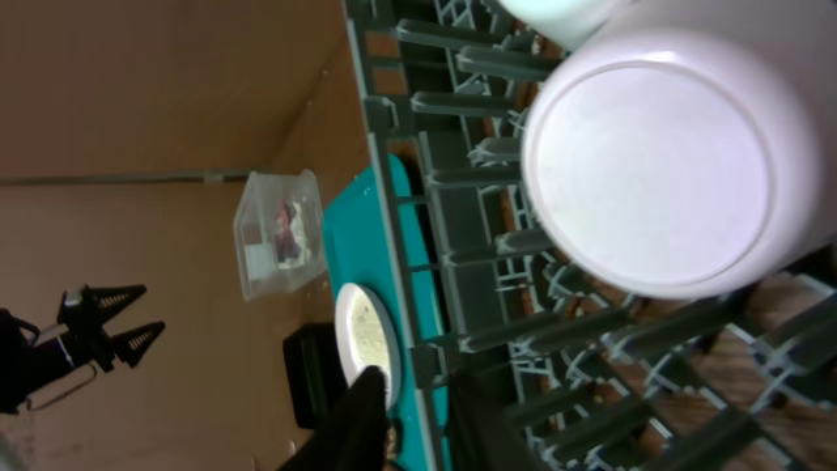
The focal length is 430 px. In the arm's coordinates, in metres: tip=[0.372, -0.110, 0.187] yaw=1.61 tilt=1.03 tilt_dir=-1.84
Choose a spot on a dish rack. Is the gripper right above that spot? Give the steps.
Dish rack: at (547, 335)
Spot straight below the gripper: (759, 275)
Gap right in the picture ~ -0.060 m
Gap up in the picture ~ -0.036 m
Picture right, in the arm's axes = (cos(yaw), sin(yaw)) = (cos(1.61), sin(1.61)) = (-0.039, 0.999)
Picture up, in the arm's axes = (-sin(yaw), cos(yaw)) = (-0.999, -0.039)
Move = gap right * picture right + gap up * picture up = -0.060 * (-0.039, 0.999) + (-0.036) * (-0.999, -0.039) = (0.038, -0.059) m
Target = tip + move = (0.372, -0.110) + (0.038, -0.059) = (0.410, -0.169) m
Length of the move = sqrt(0.038**2 + (-0.059)**2) = 0.070 m
Lined up (within 0.02 m)? 0.070 >= 0.02, so no
